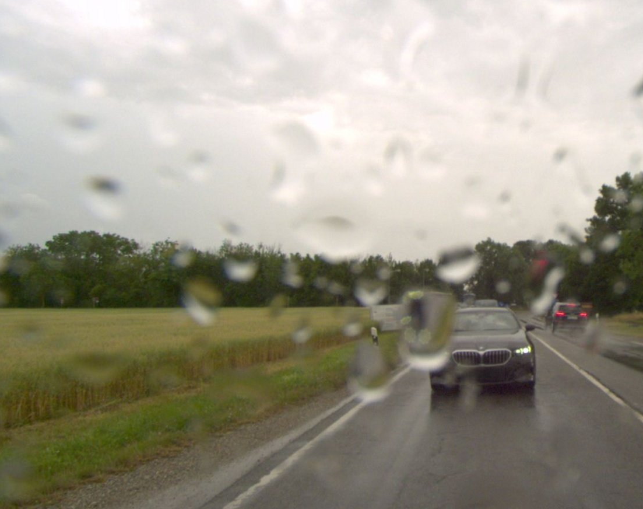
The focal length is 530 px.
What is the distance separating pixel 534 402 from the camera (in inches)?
315

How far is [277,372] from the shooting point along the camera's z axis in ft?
50.2

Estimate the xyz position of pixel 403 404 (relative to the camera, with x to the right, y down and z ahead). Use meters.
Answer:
(1.41, 2.51, 8.78)

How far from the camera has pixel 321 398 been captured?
959cm

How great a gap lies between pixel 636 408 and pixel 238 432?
5.75 metres

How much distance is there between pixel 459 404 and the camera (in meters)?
8.18

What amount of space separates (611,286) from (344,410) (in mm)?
54686

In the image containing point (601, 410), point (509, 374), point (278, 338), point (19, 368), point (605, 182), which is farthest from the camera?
point (605, 182)

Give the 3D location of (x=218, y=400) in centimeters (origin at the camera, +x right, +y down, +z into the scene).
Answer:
(-166, 260, 1014)

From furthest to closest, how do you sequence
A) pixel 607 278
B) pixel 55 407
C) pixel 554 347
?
1. pixel 607 278
2. pixel 554 347
3. pixel 55 407

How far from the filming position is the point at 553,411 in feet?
23.4

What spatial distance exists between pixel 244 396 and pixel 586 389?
6307 millimetres

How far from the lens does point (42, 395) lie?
1026cm

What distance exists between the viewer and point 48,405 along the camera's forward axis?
10.3 meters

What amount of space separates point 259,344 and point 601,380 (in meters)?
11.2

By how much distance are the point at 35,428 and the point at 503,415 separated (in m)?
7.44

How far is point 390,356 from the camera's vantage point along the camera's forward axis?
49.8ft

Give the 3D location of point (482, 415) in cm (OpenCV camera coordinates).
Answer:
(240, 240, 745)

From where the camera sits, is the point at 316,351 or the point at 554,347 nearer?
the point at 554,347

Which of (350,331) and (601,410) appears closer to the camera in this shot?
(601,410)

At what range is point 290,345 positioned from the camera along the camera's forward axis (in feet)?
67.7

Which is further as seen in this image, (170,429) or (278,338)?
(278,338)

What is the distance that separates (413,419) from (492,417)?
3.76 feet
